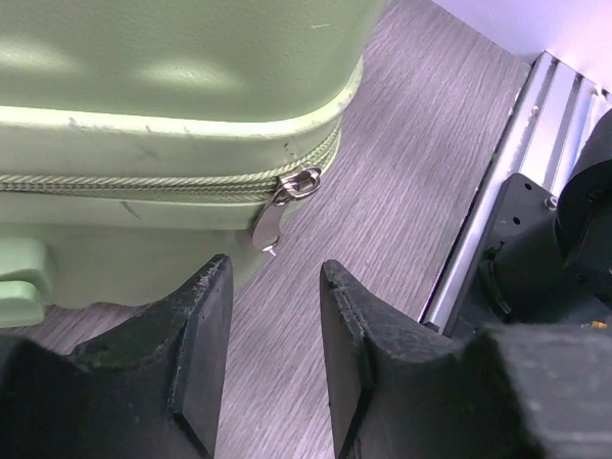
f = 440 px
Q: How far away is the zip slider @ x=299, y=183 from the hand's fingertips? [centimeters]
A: ~4.4 cm
